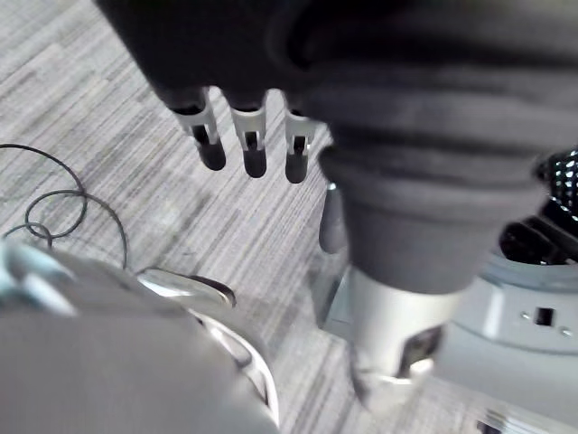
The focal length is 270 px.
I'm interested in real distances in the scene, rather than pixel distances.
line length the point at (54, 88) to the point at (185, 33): 762 millimeters
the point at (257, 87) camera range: 70 millimeters
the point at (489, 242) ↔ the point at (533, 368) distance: 316 millimeters
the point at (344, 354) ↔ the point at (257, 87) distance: 640 millimeters
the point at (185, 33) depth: 61 millimeters
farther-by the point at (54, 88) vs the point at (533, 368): 319 millimeters
